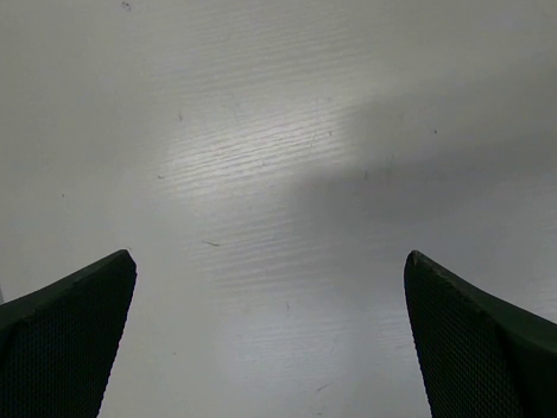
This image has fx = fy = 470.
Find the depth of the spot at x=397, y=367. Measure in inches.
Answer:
12.4 inches
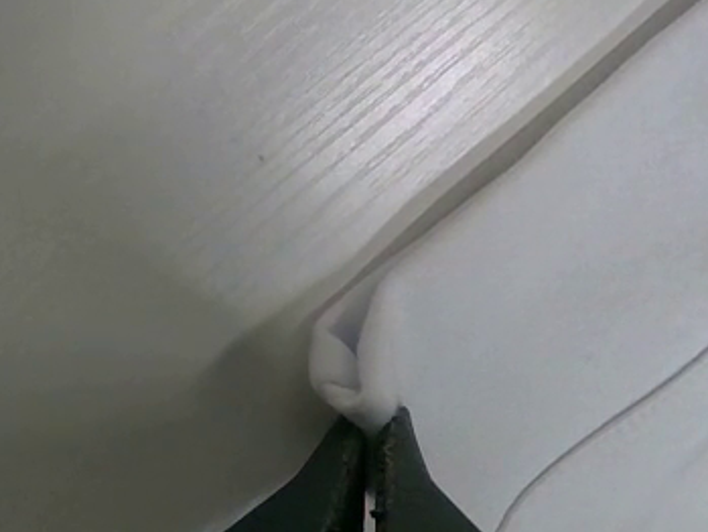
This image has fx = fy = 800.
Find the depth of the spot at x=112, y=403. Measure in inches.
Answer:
4.9 inches
